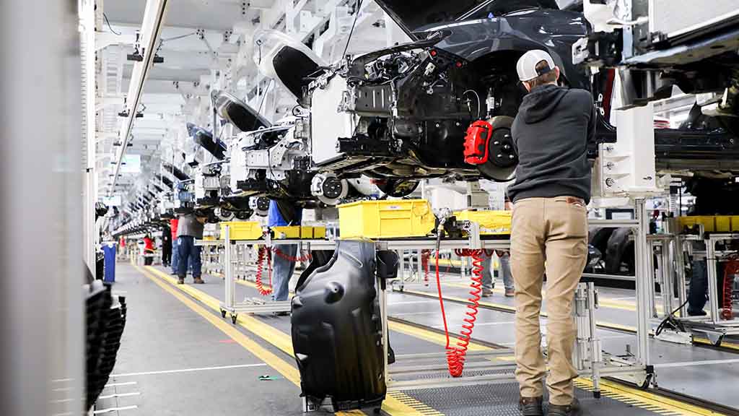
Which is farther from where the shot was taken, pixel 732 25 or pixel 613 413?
pixel 613 413

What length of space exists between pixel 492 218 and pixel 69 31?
10.6 ft

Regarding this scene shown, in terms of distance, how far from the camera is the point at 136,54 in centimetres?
769

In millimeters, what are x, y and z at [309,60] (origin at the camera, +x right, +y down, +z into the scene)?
(-531, -1301, 6051)

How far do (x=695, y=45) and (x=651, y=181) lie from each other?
1.85 meters

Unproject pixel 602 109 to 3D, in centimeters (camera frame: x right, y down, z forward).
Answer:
(164, -69, 484)

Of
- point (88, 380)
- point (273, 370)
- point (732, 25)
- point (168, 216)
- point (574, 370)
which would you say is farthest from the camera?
point (168, 216)

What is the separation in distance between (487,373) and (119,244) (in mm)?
40389

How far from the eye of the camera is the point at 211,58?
14195mm

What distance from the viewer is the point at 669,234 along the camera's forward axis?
5793 millimetres

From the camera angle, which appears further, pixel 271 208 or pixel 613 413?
pixel 271 208

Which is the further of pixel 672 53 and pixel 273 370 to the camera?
pixel 273 370

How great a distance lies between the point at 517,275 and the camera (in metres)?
3.34

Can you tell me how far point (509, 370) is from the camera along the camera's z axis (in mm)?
4004

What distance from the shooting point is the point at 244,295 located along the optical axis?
36.5 feet

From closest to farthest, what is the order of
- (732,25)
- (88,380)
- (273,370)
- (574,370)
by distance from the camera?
1. (88,380)
2. (732,25)
3. (574,370)
4. (273,370)

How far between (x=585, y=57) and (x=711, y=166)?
152 inches

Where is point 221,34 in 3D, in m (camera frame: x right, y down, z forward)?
(-2.99, -3.49, 13.82)

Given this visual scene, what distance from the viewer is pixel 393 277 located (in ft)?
11.6

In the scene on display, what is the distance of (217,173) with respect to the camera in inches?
466

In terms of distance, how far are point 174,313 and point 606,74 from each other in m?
5.91

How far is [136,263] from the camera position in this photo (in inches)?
1066

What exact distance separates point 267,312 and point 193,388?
143 inches
